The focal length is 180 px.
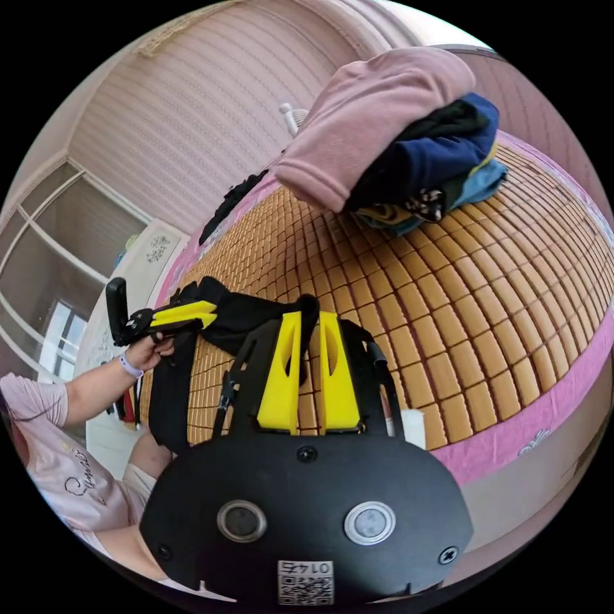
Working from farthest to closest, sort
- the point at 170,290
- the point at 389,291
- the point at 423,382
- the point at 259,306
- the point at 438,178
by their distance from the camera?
the point at 170,290
the point at 259,306
the point at 389,291
the point at 423,382
the point at 438,178

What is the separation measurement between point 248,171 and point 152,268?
1468mm

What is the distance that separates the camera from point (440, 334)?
0.158m

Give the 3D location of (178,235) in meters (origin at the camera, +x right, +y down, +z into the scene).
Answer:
(-1.672, -1.005, 1.827)

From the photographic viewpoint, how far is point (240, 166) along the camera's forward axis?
1.463 metres

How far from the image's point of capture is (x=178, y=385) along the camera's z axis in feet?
1.330

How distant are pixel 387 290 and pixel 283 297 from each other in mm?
186

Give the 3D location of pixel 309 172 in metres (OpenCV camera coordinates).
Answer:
(0.002, -0.124, 0.130)

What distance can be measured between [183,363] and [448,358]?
0.599 metres

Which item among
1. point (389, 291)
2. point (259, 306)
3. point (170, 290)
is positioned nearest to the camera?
point (389, 291)

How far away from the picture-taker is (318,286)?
291mm

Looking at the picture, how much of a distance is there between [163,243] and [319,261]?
2298 mm

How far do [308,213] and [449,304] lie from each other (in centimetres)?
39.1

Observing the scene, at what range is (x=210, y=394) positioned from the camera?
1.108 feet

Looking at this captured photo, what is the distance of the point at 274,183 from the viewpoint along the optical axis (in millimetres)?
803

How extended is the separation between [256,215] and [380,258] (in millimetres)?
638

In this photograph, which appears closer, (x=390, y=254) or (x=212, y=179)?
(x=390, y=254)

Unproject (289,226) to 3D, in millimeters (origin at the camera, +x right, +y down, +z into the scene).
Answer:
(-50, -235, 450)

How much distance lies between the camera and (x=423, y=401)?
0.142 m

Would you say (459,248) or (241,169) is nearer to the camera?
(459,248)

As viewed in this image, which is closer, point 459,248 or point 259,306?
point 459,248

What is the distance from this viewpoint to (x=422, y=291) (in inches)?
7.40

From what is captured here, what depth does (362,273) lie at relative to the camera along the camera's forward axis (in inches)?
9.89
